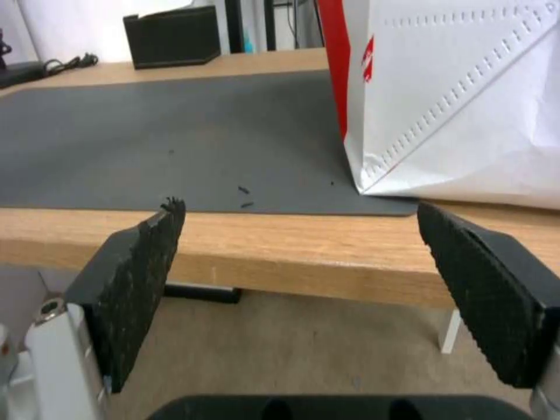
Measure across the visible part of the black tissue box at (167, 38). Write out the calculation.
Real span ≈ 22.9 cm
Edge pixels: (129, 43), (218, 33)
Span in the image = √((218 − 129)² + (43 − 33)²) = 90 px
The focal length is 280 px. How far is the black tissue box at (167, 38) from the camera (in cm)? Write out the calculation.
Depth = focal length × real span / span in the image = 280 × 22.9 / 90 = 71.2 cm
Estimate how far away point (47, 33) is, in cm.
88.9
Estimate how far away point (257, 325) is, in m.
1.173
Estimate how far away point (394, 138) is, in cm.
22.1
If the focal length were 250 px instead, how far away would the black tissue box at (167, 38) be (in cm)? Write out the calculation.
Depth = focal length × real span / span in the image = 250 × 22.9 / 90 = 63.6 cm
